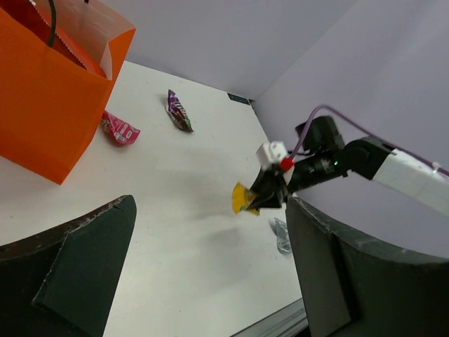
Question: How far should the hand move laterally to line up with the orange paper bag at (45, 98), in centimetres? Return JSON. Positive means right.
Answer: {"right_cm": -21.0}

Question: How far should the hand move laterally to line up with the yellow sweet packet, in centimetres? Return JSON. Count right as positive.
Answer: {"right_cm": 5.3}

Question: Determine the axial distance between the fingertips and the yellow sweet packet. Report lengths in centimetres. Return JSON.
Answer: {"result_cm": 22.9}

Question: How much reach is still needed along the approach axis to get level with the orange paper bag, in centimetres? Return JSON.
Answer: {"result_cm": 19.9}

